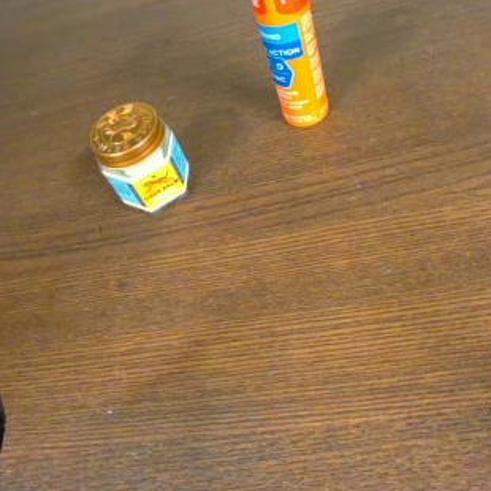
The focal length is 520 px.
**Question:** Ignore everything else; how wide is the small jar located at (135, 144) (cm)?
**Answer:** 4.3cm

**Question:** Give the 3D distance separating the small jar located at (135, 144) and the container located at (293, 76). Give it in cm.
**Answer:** 9.2cm

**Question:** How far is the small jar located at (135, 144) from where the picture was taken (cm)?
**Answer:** 26.1cm

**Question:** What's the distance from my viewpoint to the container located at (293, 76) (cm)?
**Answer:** 27.8cm

